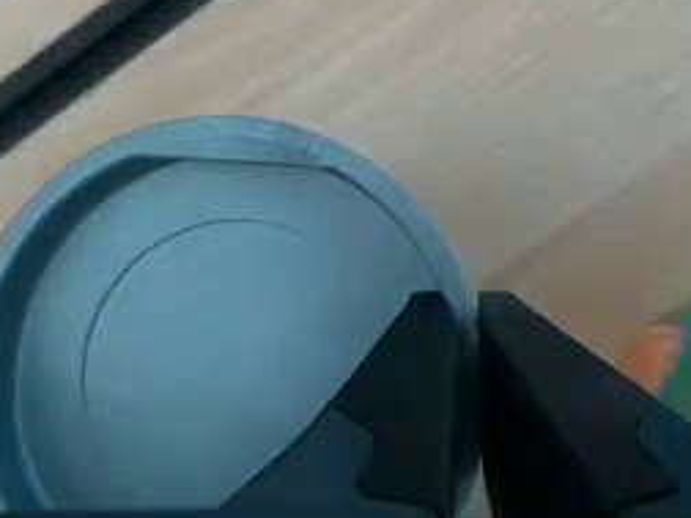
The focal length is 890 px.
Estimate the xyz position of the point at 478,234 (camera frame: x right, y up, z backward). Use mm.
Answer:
(30, 6, -198)

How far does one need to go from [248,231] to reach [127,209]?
0.017 meters

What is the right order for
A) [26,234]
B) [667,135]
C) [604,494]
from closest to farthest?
[604,494] → [26,234] → [667,135]

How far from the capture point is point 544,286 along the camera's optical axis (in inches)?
7.78

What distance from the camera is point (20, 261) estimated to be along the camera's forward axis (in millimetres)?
117

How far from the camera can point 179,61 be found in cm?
20.0

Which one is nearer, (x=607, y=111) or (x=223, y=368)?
(x=223, y=368)

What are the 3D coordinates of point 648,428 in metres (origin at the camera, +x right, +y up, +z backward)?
(0.024, -0.013, -0.071)

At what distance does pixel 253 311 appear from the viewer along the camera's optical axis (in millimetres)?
117

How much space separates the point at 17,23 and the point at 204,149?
160 millimetres

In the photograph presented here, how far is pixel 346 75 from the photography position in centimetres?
19.7

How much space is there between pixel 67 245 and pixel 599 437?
0.078m

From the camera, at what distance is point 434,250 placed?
0.110m

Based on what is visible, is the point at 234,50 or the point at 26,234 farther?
the point at 234,50

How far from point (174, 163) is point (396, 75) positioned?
9.0cm

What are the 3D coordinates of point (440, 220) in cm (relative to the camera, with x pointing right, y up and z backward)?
(2.1, 0.9, -19.8)

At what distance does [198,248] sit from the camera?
0.118 metres

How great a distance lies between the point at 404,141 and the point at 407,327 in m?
0.108

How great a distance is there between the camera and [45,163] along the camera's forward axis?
0.205 metres

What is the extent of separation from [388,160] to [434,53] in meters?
0.026

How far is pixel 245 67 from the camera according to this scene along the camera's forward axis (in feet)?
0.651

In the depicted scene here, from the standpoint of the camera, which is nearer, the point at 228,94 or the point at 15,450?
the point at 15,450

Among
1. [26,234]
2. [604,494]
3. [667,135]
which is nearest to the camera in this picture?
[604,494]
